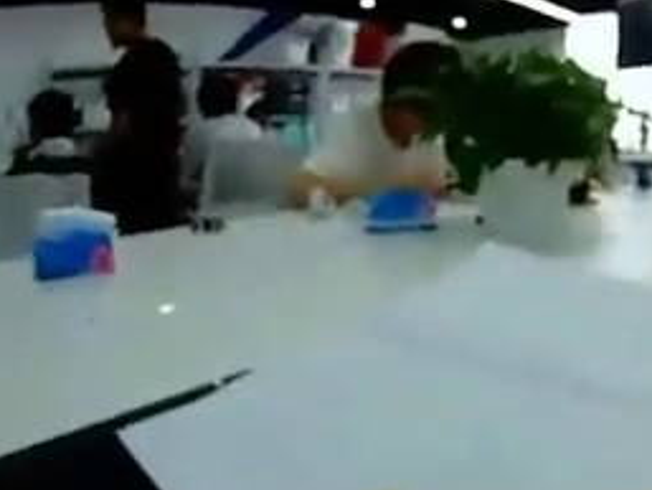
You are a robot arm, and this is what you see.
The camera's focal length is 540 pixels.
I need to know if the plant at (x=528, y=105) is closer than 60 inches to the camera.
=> yes
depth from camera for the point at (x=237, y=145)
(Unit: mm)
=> 2411
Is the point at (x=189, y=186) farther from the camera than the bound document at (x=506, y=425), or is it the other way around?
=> point at (x=189, y=186)
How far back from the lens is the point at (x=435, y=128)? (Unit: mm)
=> 805
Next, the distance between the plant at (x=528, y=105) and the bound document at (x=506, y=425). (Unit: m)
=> 0.57
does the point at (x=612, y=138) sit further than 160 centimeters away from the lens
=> no
